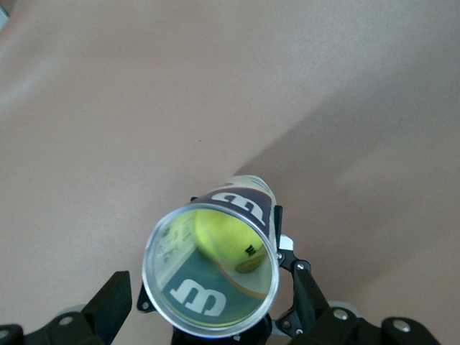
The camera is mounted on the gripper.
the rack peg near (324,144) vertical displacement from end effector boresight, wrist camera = can't see any rack peg
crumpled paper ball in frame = no
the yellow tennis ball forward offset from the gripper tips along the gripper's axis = 5.2 centimeters
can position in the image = (205,298)
